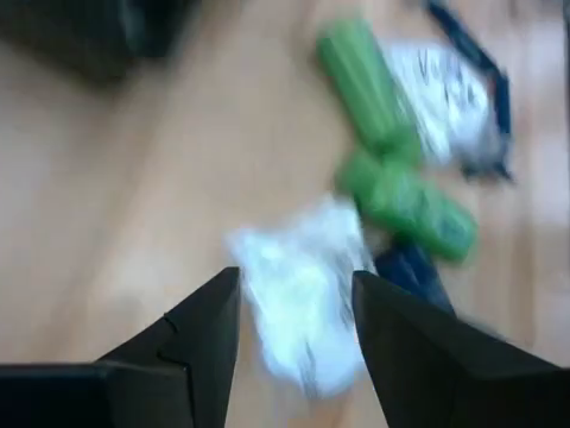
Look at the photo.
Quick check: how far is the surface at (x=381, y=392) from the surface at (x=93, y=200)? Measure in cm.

Around 12.8 centimeters

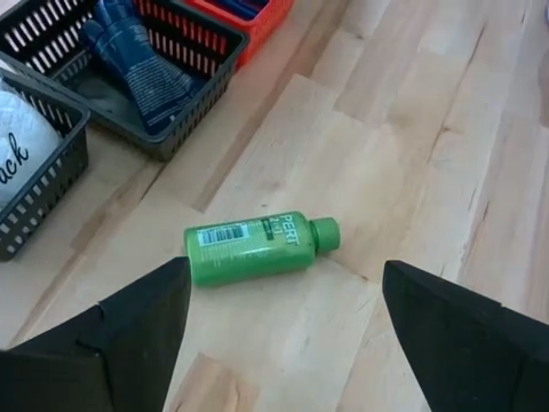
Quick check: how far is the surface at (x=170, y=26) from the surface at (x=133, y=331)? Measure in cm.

Around 27.9 centimeters

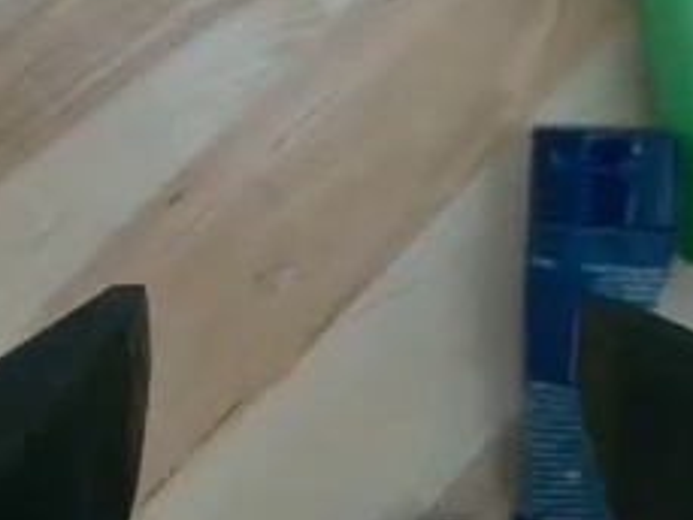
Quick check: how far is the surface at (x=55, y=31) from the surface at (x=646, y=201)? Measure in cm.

Around 11.0 centimeters

